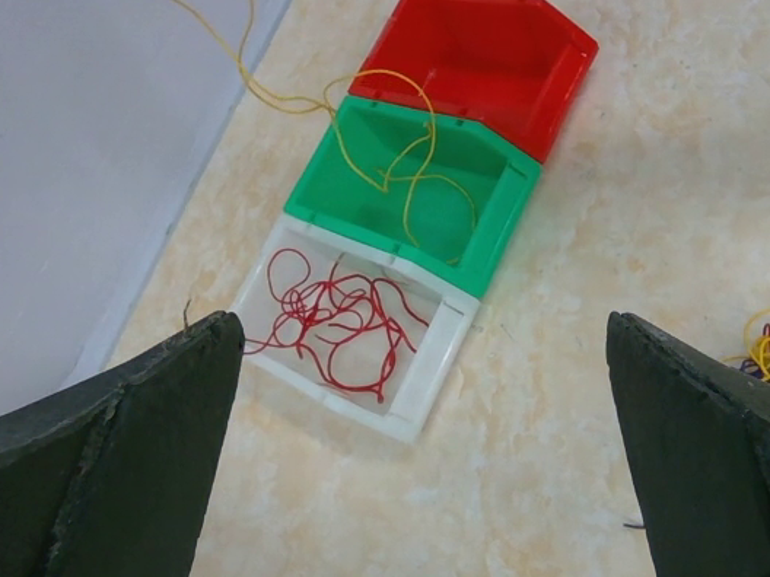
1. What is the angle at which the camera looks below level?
56 deg
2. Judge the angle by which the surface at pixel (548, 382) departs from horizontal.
0 deg
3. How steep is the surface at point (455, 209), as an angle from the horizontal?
1 deg
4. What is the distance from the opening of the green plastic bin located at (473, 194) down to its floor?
3.0 inches
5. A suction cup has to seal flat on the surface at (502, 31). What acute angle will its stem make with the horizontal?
9 deg
